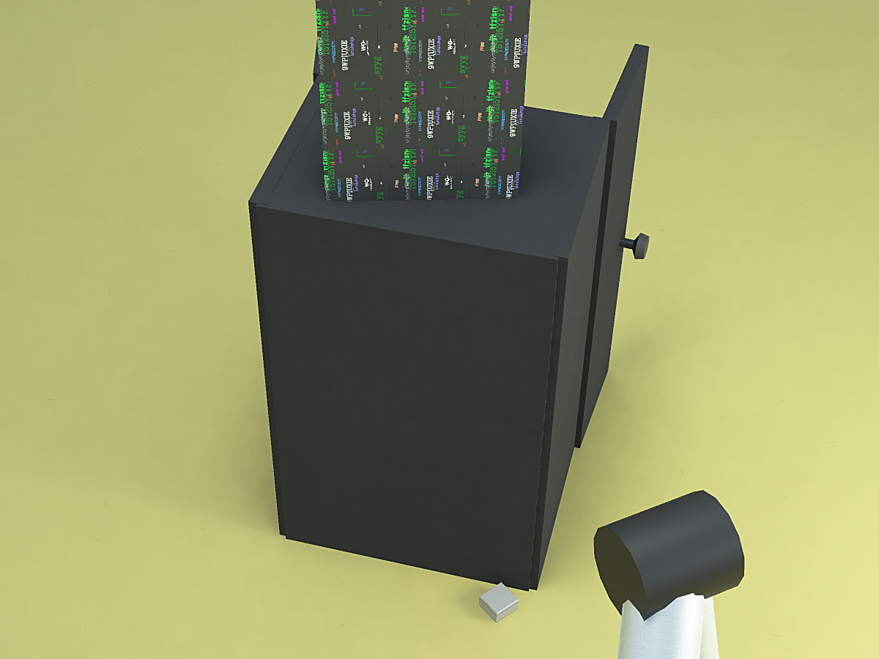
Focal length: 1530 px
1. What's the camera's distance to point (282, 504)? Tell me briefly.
Point (282, 504) appears at a camera distance of 5.1 ft.
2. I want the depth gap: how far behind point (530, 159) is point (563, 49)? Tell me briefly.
From the camera, point (563, 49) is more distant than point (530, 159) by 3.0 ft.
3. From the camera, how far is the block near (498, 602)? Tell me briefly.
The block near (498, 602) sits 4.9 ft from the camera.
